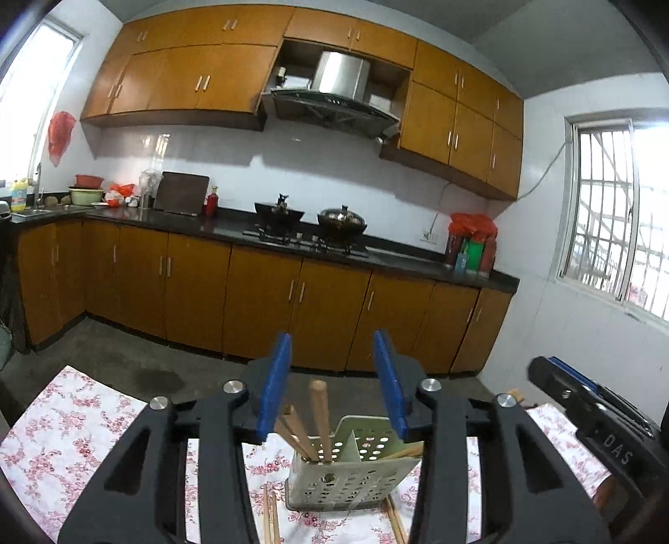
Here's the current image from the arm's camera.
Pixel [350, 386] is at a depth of 4.9 ft.
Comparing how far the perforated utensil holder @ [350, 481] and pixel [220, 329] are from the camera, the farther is pixel [220, 329].
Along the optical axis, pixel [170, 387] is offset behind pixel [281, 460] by 2.5 ft.
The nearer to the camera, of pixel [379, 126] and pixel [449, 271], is pixel [379, 126].
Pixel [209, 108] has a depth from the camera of 4.0 ft.
